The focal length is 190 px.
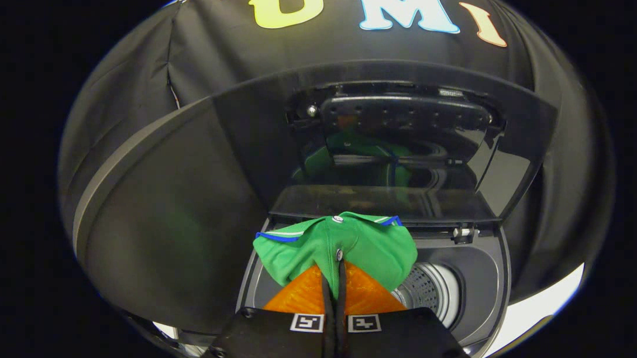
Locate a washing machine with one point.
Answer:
(164, 232)

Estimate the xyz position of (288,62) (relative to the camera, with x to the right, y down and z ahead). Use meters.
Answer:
(-0.128, -0.503, 0.589)

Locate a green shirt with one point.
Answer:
(369, 250)

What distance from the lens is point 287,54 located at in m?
0.57

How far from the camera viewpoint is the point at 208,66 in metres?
0.59

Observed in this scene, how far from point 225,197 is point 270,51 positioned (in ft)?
2.22

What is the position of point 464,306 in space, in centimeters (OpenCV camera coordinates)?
(20.7, 21.4, 15.3)

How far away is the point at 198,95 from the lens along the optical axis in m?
0.67

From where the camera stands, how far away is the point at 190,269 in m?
0.17

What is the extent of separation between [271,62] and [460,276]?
35.00 inches

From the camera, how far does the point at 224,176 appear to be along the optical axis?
0.795 ft

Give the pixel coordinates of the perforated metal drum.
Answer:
(430, 289)

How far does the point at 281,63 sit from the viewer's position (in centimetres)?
59.4

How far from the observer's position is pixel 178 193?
179mm

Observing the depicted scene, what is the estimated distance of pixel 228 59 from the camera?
585 millimetres

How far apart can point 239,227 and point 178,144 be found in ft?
0.52
